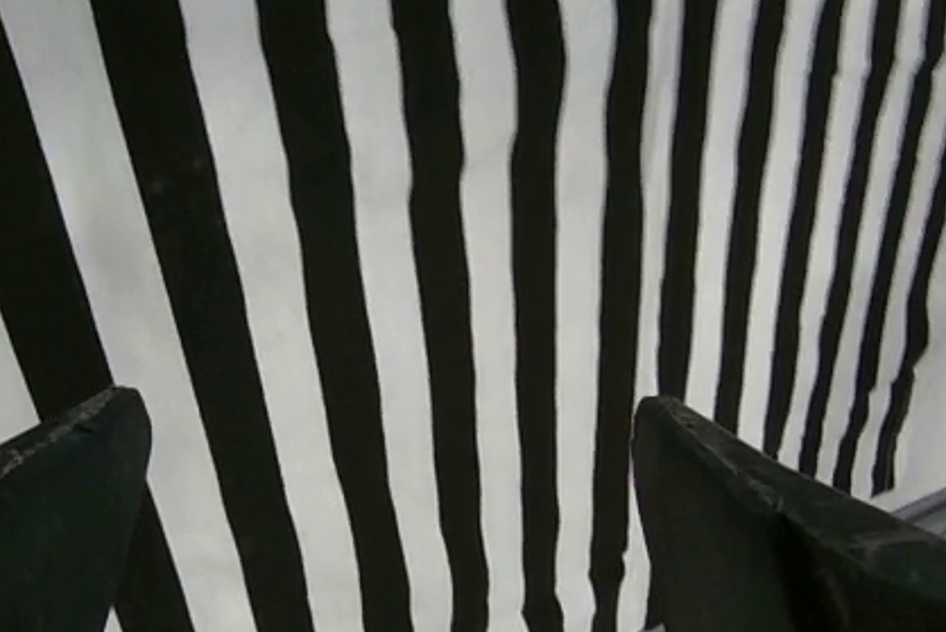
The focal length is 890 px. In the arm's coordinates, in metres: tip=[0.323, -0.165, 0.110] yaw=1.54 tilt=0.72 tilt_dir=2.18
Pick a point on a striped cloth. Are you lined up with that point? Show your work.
Striped cloth: at (426, 114)
Going straight down, the gripper lands at: (170, 232)
Gap right in the image ~ 0.076 m
Gap up in the image ~ 0.018 m
Image right, in the arm's axes = (cos(yaw), sin(yaw)) = (cos(1.54), sin(1.54)) = (0.031, 1.000)
Image up, in the arm's axes = (-sin(yaw), cos(yaw)) = (-1.000, 0.031)
Move = gap right * image right + gap up * image up = 0.076 * (0.031, 1.000) + 0.018 * (-1.000, 0.031) = (-0.016, 0.077) m
Target = tip + move = (0.323, -0.165) + (-0.016, 0.077) = (0.307, -0.088) m
Length of the move = sqrt((-0.016)**2 + 0.077**2) = 0.079 m
Lined up (within 0.02 m)? 0.079 >= 0.02, so no
